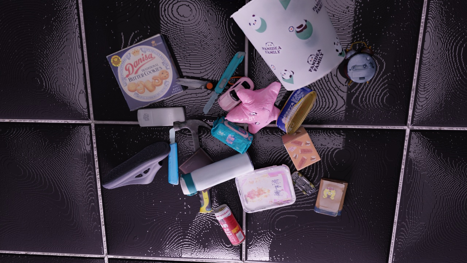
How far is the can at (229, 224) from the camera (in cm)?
112.2
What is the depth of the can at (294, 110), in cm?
99.6
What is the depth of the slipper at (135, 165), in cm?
107.8
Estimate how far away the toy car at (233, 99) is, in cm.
99.3
